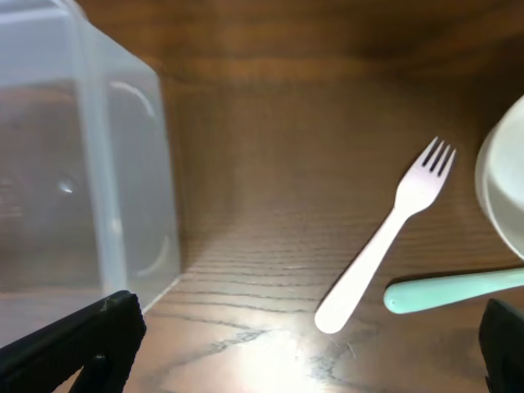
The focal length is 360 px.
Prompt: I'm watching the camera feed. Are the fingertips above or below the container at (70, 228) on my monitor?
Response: below

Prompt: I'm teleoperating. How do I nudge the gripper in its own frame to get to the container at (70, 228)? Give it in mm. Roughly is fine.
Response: left 185, then down 67, then forward 166

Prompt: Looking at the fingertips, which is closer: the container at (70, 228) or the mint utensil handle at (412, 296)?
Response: mint utensil handle

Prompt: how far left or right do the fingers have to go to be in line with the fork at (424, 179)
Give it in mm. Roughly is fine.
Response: right 79

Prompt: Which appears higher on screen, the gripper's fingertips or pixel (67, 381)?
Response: the gripper's fingertips

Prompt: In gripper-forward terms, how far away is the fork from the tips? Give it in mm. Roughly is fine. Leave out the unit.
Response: 151

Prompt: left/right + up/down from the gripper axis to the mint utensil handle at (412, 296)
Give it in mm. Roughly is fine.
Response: right 75, then down 99

